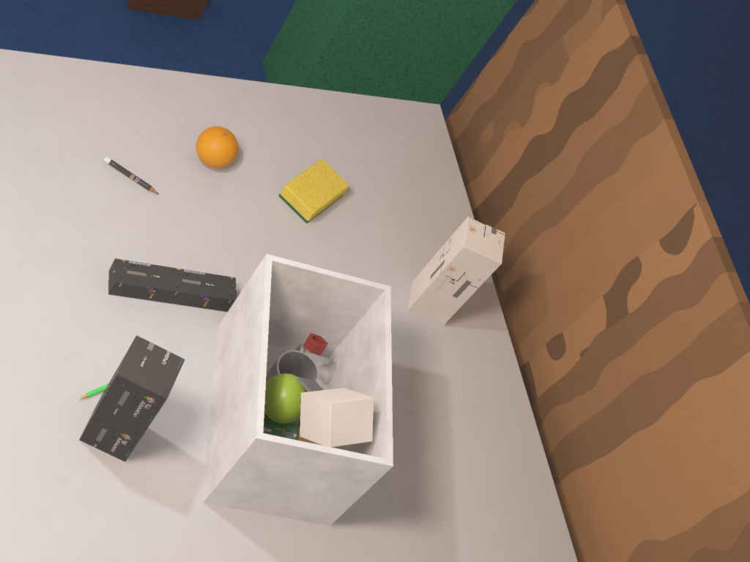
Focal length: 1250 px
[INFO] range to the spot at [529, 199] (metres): 2.29
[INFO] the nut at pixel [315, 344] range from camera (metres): 1.93
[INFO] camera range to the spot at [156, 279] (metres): 1.93
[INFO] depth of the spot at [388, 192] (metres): 2.30
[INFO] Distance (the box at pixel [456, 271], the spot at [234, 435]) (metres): 0.52
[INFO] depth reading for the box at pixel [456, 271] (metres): 2.07
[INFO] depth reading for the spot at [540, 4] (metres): 2.28
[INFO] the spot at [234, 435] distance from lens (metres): 1.74
